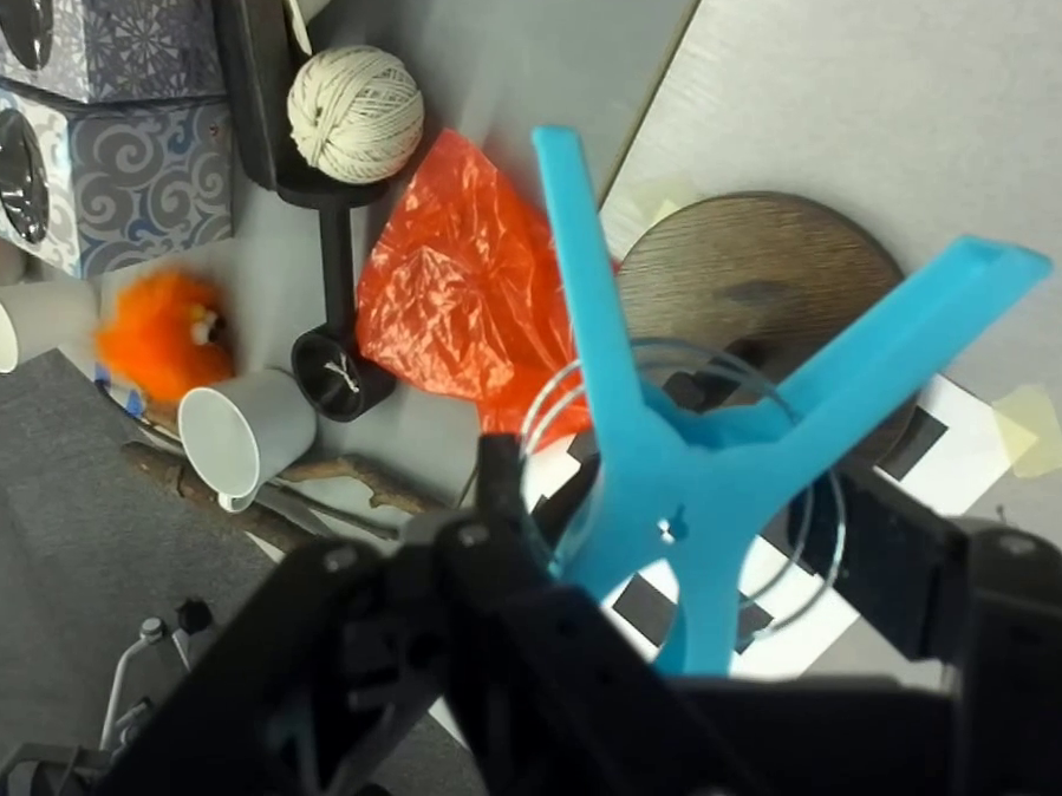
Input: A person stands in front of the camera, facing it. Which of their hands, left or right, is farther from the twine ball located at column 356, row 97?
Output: left
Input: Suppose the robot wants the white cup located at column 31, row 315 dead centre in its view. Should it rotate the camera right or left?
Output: left
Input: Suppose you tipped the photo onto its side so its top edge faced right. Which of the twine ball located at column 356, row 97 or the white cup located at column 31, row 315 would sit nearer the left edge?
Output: the white cup
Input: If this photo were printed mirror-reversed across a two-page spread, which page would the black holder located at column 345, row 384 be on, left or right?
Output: right
